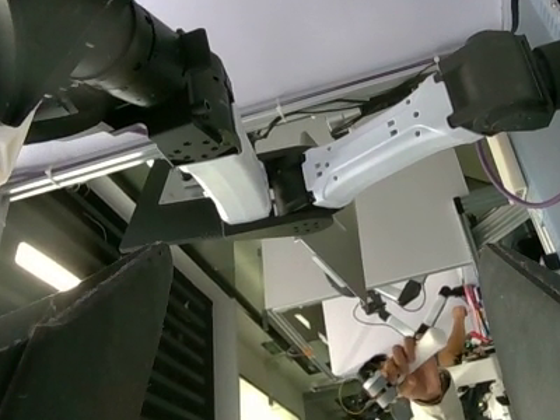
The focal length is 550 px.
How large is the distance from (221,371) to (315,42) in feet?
12.92

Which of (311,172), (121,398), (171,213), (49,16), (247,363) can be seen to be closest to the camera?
(121,398)

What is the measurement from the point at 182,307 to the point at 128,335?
4.36 meters

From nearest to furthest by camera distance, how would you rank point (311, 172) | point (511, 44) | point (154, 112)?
point (154, 112), point (511, 44), point (311, 172)

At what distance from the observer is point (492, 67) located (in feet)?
1.48

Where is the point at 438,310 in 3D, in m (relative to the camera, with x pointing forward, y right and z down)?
(3.056, 0.897, 0.562)

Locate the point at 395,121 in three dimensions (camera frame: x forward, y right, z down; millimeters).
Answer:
(517, 111, -86)

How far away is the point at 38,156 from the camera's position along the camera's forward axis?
991mm

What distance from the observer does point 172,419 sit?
12.879 feet

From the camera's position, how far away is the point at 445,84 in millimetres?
479

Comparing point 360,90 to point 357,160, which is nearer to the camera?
point 357,160

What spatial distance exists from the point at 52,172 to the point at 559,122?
83.5 cm

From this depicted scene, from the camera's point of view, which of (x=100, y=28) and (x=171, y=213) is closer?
(x=100, y=28)

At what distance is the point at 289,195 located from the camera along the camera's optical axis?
0.60 meters

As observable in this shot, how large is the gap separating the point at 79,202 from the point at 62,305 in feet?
11.56

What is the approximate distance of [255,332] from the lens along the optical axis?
4.94 metres

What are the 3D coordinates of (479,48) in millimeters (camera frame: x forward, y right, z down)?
(459, 175, -142)

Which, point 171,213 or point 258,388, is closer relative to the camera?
point 171,213

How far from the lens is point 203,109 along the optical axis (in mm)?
380

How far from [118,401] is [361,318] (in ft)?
11.22

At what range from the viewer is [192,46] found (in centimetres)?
37.3

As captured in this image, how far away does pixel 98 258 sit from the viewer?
344.2cm

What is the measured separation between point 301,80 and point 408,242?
1652 millimetres
